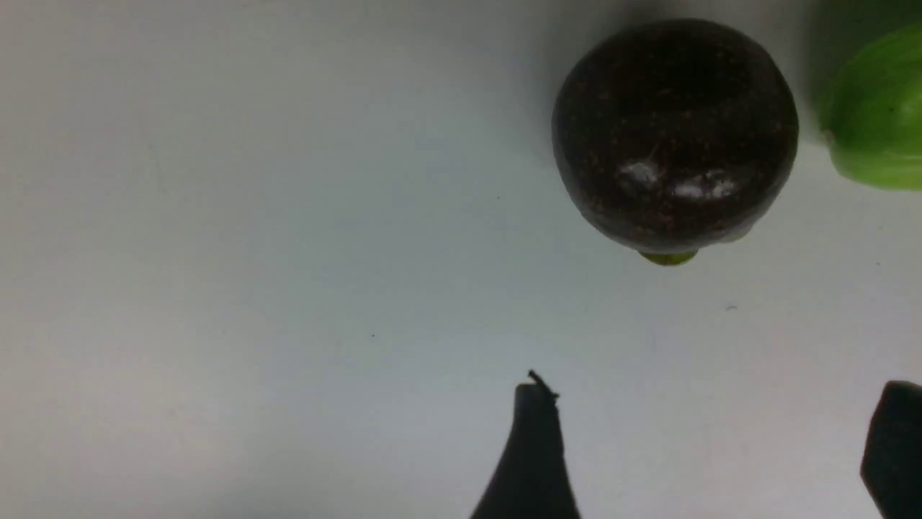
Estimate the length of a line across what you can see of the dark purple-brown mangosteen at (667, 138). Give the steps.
True span ≈ 6.3 cm
Opposite edges: (561, 176), (791, 95)
Span in pixels = √((791 - 561)² + (176 - 95)²) = 244 px
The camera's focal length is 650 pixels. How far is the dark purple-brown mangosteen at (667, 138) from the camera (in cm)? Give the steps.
Depth = focal length × true span / span in pixels = 650 × 6.3 / 244 = 16.8 cm
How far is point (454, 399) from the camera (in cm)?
23.2
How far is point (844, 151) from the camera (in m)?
0.194
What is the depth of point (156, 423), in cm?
22.8
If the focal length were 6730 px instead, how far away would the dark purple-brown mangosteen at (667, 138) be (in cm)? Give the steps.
Depth = focal length × true span / span in pixels = 6730 × 6.3 / 244 = 173.8 cm
